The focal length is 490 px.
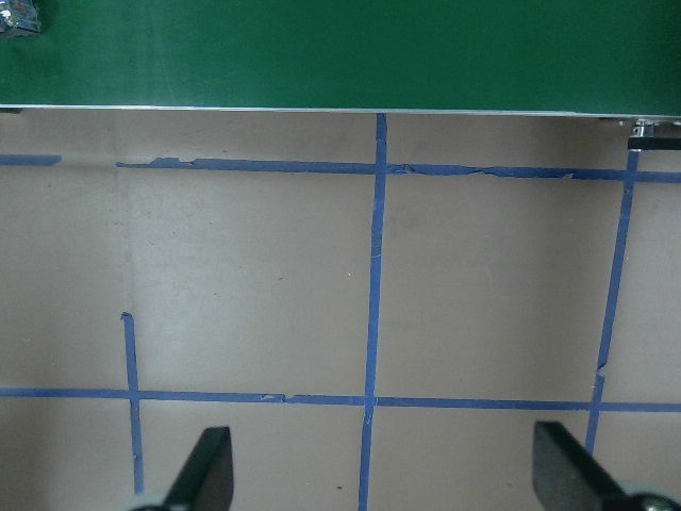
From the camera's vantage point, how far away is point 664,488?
53.4cm

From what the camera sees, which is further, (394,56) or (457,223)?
(457,223)

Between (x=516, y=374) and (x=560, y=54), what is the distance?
30.6cm

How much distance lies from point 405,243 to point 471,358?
139 mm

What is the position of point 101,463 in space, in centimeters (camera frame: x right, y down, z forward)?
(-26.5, 22.9, 53.0)

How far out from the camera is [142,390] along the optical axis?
0.51 m

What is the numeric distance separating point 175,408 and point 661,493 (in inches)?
21.01

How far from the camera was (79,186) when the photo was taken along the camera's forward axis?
0.47 m

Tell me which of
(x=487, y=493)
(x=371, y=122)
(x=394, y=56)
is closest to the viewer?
(x=394, y=56)

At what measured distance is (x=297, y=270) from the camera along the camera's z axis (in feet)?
1.59

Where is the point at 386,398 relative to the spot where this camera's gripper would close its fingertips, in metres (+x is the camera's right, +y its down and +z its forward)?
(0.031, 0.092, 0.353)

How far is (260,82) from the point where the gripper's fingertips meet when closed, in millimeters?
299

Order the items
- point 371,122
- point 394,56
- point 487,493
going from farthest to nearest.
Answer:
point 487,493, point 371,122, point 394,56

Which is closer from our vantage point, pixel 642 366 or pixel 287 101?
pixel 287 101

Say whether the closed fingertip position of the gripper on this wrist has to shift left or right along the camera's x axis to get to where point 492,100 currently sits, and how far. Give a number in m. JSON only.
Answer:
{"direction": "right", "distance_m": 0.101}

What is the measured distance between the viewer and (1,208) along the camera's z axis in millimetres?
471

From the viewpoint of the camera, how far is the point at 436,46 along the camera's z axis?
0.37 meters

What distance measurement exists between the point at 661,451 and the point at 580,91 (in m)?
0.40

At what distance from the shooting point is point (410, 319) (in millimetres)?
494

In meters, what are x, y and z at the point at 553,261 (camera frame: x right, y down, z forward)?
(0.202, 0.009, 0.481)

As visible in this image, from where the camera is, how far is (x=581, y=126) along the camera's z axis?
0.45m

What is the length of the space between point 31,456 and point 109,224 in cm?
27.8

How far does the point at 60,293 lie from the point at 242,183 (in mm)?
216

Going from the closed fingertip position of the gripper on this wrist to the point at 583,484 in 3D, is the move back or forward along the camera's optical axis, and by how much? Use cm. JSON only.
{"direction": "back", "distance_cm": 4.5}

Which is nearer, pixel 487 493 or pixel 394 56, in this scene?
pixel 394 56

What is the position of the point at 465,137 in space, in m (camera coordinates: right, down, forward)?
(0.110, -0.106, 0.456)

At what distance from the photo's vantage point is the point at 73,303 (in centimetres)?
49.2
